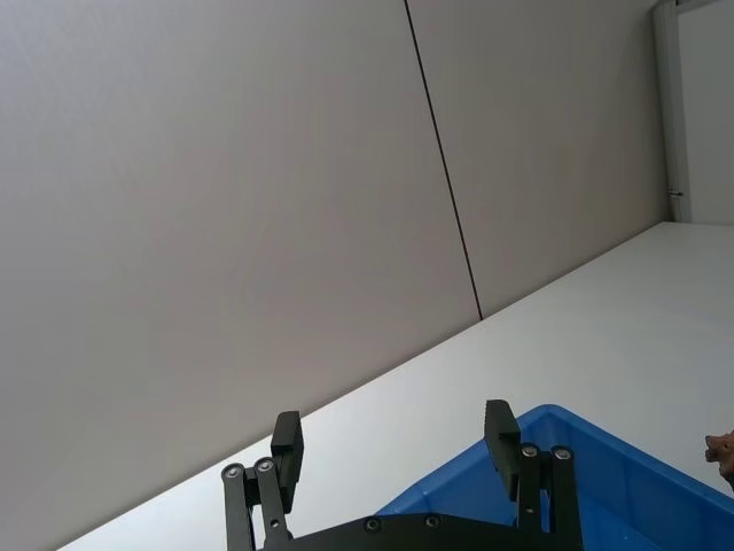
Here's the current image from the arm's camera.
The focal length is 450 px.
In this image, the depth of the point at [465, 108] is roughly 0.59 m.
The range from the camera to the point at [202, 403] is 0.49 m.
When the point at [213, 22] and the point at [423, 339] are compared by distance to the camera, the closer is the point at [213, 22].
